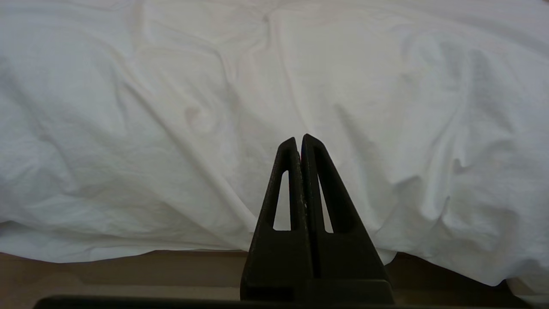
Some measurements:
**Give the depth of the surface at <153, 67> relative to the camera. Use metres. Round it.**
About 0.33 m

**Give the depth of the surface at <73, 123> relative to the camera. Use metres. Round it.**
About 0.32 m

**Give the depth of the surface at <36, 246> relative to the camera. Use metres. Round it.**
About 0.48 m

**Give the depth of the surface at <465, 43> relative to the camera. Use metres. Round it.**
About 0.32 m

